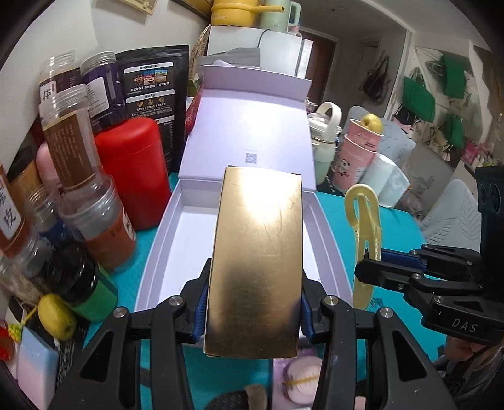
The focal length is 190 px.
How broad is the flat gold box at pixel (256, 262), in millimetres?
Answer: Looks like 43 millimetres.
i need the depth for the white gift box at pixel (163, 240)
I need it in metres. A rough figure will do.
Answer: Its depth is about 0.22 metres.
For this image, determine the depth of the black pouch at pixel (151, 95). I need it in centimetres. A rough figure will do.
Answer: It's roughly 25 centimetres from the lens.
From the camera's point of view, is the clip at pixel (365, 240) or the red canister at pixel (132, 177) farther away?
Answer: The red canister is further away.
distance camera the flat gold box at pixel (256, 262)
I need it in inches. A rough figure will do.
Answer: 3 inches.
